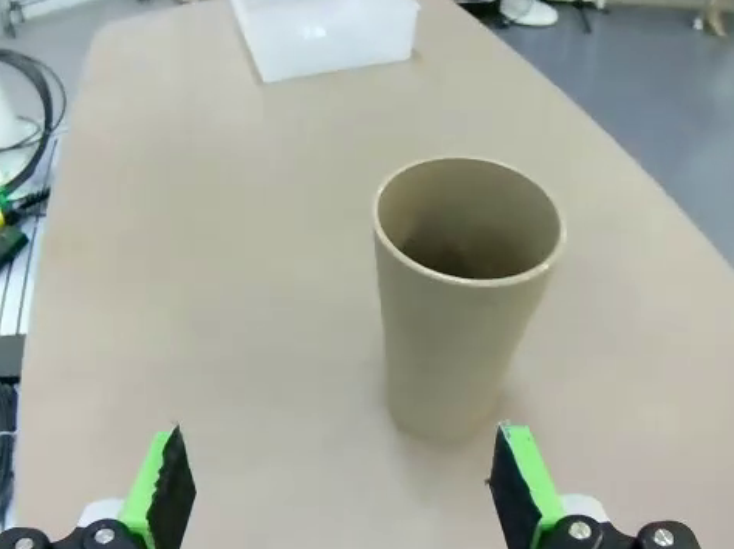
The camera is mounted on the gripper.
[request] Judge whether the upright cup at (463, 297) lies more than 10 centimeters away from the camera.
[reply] Yep.
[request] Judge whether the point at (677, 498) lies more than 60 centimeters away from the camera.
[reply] Nope.
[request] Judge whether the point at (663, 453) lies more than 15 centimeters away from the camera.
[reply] Yep.
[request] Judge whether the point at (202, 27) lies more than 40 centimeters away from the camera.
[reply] Yep.
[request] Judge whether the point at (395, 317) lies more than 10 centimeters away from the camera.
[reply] Yep.
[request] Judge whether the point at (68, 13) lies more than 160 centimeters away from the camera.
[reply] Yep.
